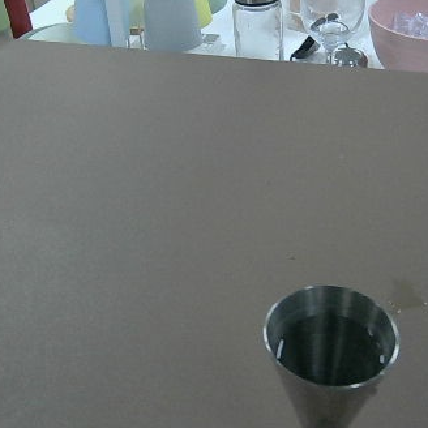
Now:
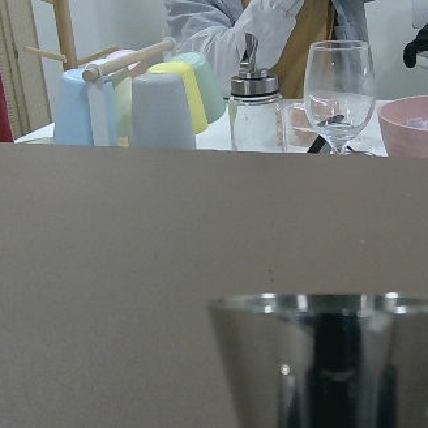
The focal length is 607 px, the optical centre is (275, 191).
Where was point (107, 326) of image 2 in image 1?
[151, 227]
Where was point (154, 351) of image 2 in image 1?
[187, 248]
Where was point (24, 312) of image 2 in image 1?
[87, 214]
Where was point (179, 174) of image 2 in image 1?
[191, 82]
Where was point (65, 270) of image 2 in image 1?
[111, 178]
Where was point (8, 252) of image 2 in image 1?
[62, 159]
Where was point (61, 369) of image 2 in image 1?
[124, 260]
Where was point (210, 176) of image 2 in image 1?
[218, 86]
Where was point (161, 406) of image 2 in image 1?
[196, 288]
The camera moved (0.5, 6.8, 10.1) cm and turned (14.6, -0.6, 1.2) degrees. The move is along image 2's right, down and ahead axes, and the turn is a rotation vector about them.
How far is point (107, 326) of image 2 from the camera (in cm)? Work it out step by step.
In image 1: (151, 227)
Lens distortion: small
With the camera's turn undone = (151, 227) rotated by (-14.6, 0.6, -1.2) degrees = (154, 391)
Shift in y = 391 - 326 = 65 px
Pixels from centre = 391 - 191 = 200 px
Depth = (focal length * move down - pixels from centre * move ahead) / shift = (607 * 6.8 - 200 * 10.1) / 65 = (4127.6 - 2020) / 65 = 2107.6 / 65 = 32.4 cm
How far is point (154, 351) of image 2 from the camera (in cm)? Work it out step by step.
In image 1: (187, 248)
Lens distortion: small
With the camera's turn undone = (187, 248) rotated by (-14.6, 0.6, -1.2) degrees = (191, 413)
Shift in y = 413 - 351 = 62 px
Pixels from centre = 413 - 191 = 222 px
Depth = (focal length * move down - pixels from centre * move ahead) / shift = (607 * 6.8 - 222 * 10.1) / 62 = (4127.6 - 2242.2) / 62 = 1885.4 / 62 = 30.4 cm
